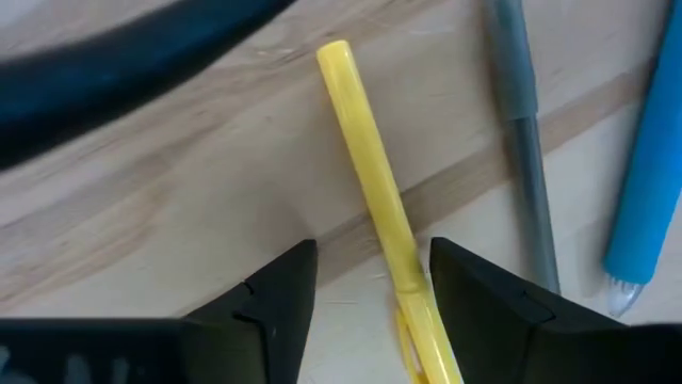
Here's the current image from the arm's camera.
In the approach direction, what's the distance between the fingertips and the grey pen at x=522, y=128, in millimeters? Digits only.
10

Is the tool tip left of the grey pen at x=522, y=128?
yep

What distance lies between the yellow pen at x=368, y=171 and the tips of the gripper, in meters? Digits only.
0.028

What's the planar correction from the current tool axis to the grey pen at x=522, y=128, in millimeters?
right 45, up 39

